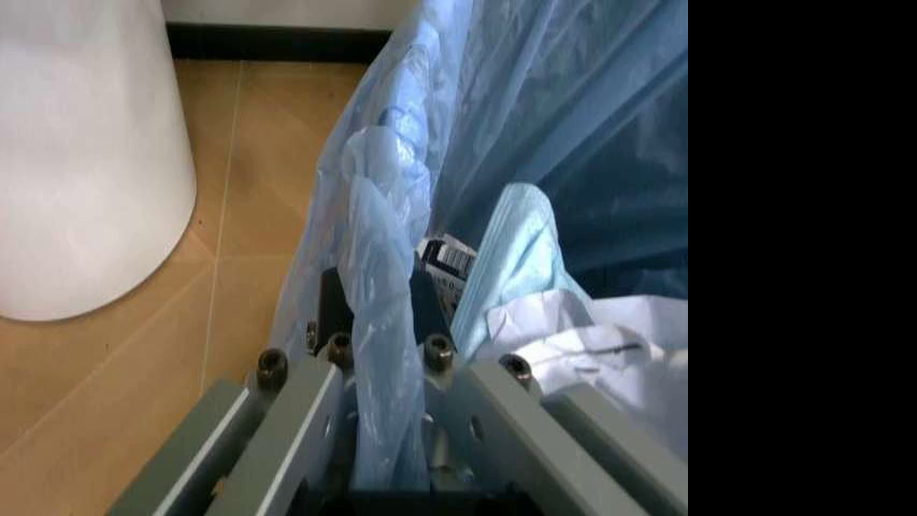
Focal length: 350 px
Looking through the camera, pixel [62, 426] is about 41.5 centimeters away.
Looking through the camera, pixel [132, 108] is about 38.9 centimeters away.
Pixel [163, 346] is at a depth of 47.0 centimeters.
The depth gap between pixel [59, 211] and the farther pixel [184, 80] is 37.3 centimeters.
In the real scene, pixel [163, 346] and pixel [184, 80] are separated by 48.4 centimeters, point to point.
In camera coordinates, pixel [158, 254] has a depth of 50.8 centimeters.
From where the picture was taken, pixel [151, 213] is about 46.9 centimeters away.
